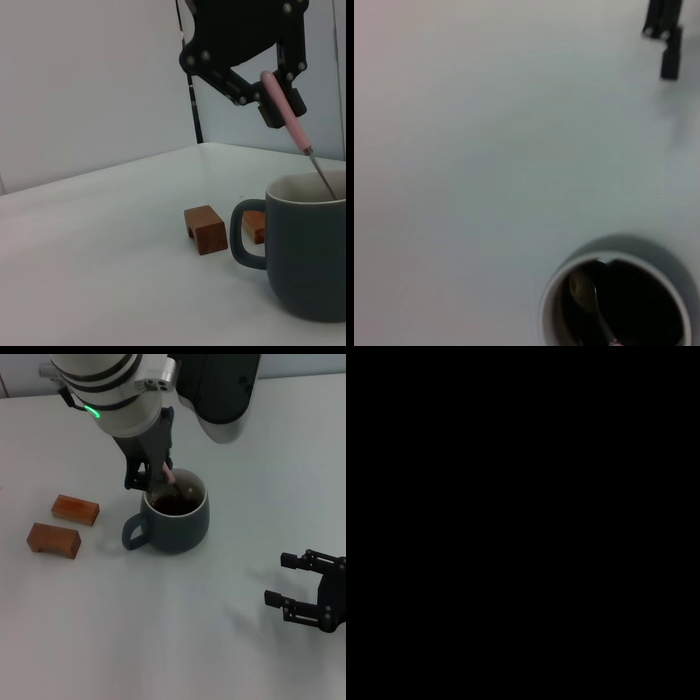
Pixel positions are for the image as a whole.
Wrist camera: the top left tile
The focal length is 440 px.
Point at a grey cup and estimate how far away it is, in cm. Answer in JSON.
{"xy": [330, 256], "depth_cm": 28.6}
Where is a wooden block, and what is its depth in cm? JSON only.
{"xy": [206, 229], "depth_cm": 42.9}
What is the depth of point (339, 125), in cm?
70.3
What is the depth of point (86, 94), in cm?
85.7
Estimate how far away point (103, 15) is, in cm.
84.9
